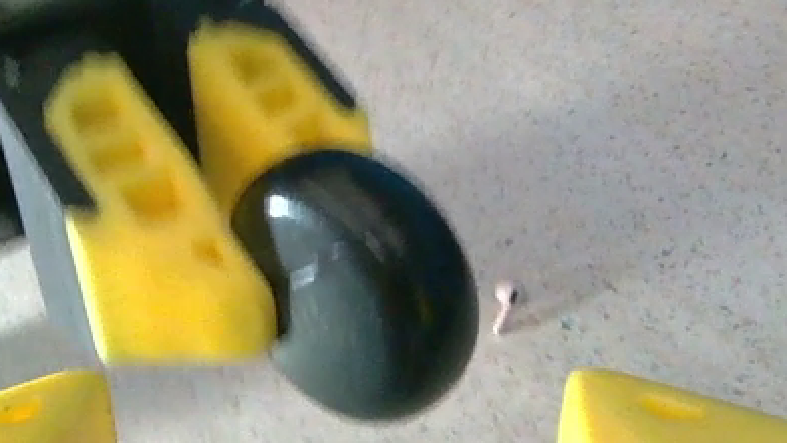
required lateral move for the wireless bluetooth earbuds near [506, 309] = right
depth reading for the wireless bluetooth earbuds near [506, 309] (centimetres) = 42
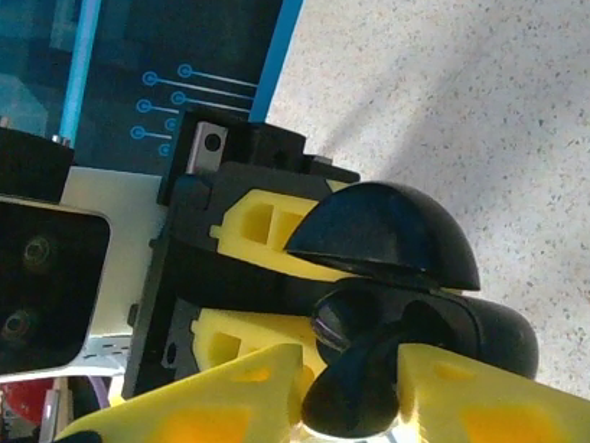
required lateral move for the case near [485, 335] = right
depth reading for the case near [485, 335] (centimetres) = 10
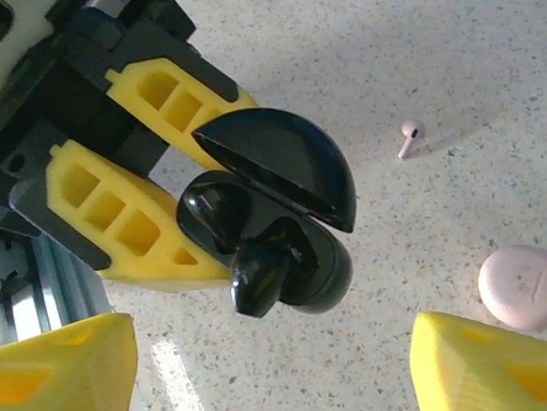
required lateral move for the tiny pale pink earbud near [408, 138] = right
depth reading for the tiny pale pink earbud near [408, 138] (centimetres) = 36
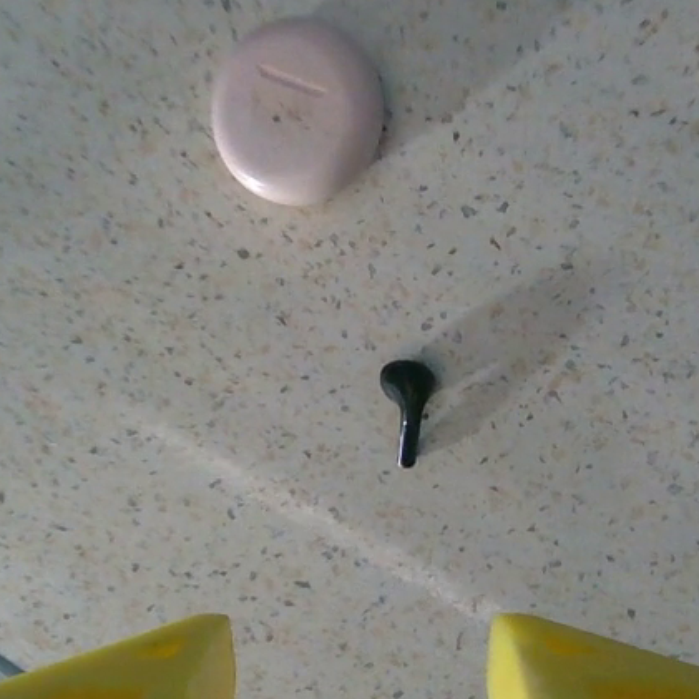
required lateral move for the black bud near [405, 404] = right
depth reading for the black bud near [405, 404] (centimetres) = 19
